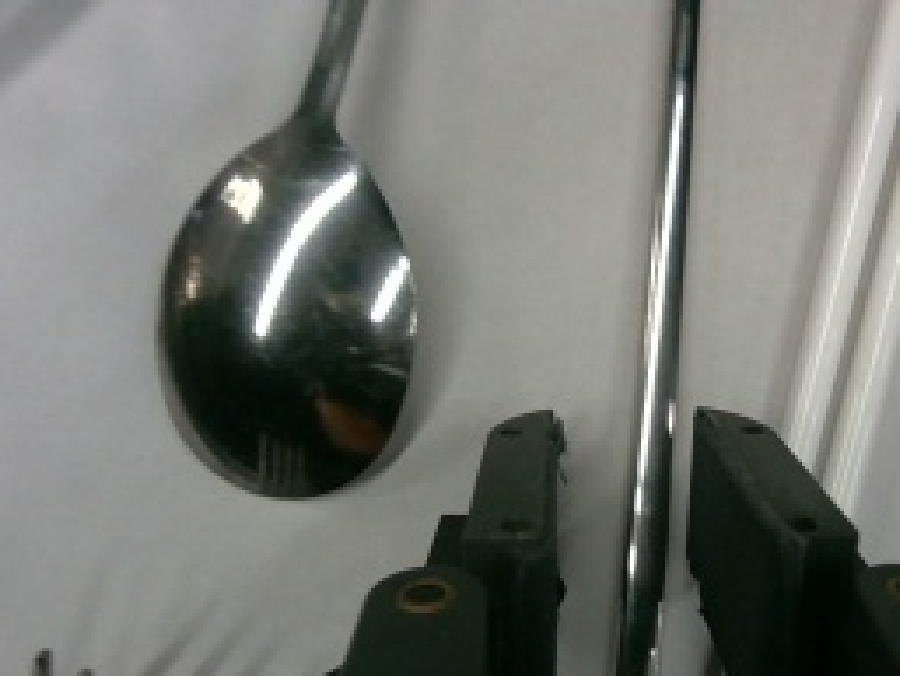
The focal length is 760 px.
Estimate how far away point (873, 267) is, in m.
0.12
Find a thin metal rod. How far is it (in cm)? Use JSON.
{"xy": [639, 649], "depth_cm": 10.9}
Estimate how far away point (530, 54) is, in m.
0.13
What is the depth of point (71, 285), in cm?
11.5
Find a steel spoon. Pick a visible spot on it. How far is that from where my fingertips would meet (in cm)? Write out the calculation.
Where the fingertips would meet: at (628, 471), depth ≈ 11.4 cm
Steel spoon: at (288, 288), depth ≈ 10.5 cm
Forward = object depth - fingertip depth = 10.5 - 11.4 = -0.9 cm
Right of the fingertips ≈ -4.8 cm
Down from the fingertips ≈ -2.6 cm
Total distance = √(forward² + right² + down²) = √((-0.9)² + (-4.8)² + (-2.6)²) = 5.5 cm
